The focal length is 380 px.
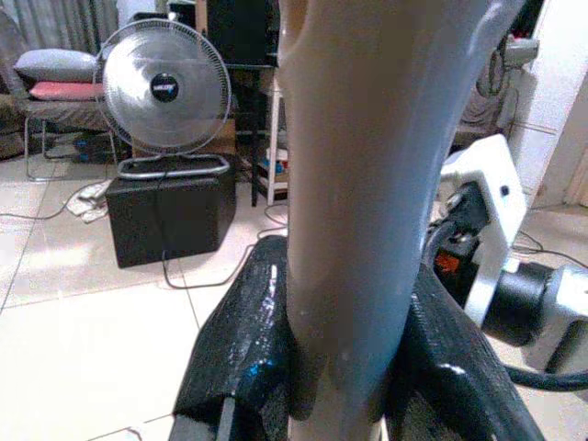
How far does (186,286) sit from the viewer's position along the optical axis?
1199 mm

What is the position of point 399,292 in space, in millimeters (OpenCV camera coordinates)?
(15, 10, 56)

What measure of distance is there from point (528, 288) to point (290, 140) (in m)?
0.226

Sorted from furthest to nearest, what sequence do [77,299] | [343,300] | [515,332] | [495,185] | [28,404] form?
[77,299] → [28,404] → [515,332] → [495,185] → [343,300]

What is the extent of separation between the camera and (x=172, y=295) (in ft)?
3.799

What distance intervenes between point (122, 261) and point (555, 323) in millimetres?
1259

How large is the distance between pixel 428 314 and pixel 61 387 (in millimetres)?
1070

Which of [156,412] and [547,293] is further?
[156,412]

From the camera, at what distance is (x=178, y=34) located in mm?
1180

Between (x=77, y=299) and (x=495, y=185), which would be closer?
(x=495, y=185)

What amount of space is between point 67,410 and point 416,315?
1.027 metres

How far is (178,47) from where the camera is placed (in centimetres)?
118.8

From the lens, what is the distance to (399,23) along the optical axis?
0.047 meters

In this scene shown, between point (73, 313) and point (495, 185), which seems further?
point (73, 313)

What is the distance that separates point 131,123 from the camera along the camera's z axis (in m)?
1.189

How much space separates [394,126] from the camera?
0.172 ft

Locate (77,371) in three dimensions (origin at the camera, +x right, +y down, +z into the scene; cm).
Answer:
(-53.5, 36.6, 91.6)

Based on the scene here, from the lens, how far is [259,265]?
72 mm

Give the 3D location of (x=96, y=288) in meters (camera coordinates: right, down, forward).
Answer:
(-0.618, 0.206, 1.156)

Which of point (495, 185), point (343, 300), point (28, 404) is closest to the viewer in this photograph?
point (343, 300)

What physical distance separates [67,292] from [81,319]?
13.7 cm

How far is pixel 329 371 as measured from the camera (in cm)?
6.1

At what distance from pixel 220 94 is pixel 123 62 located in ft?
1.012
